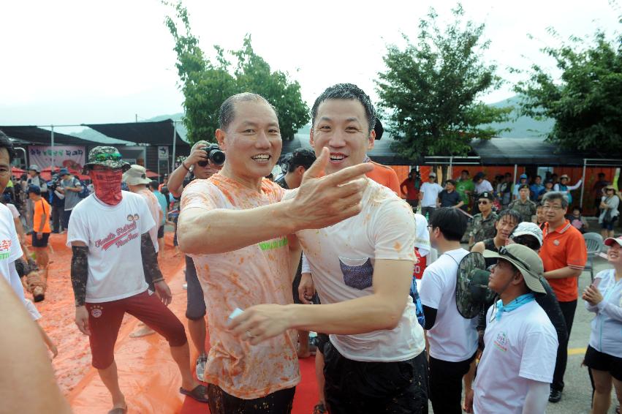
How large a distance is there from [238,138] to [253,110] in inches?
5.7

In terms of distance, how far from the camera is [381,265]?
1.25 m

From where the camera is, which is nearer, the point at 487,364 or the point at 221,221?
the point at 221,221

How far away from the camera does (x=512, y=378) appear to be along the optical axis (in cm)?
212

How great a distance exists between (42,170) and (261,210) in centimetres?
1763

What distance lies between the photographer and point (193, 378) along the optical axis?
319cm

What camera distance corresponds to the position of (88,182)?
15.6m

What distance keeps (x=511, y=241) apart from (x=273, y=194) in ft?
9.85

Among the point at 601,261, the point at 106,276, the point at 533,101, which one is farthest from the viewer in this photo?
the point at 533,101

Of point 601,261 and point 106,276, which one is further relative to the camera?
point 601,261

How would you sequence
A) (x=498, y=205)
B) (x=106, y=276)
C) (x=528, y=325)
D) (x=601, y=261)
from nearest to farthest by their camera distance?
(x=528, y=325) < (x=106, y=276) < (x=601, y=261) < (x=498, y=205)

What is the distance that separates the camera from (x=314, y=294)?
2.44 m

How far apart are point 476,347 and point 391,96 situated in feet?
40.0

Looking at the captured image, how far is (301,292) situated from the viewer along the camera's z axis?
211 cm

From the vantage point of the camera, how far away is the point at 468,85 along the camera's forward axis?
510 inches

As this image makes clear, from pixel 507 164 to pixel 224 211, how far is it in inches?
564

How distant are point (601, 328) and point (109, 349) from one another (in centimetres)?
391

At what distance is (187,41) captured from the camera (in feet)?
44.3

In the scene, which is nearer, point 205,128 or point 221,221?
point 221,221

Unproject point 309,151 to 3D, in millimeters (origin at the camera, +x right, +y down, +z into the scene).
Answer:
(-15, -588, 3875)

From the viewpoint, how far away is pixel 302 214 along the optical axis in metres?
1.05

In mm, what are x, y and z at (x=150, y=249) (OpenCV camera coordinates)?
(-1438, 377, 3311)

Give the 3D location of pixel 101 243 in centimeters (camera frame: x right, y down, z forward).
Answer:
(-169, 30, 297)
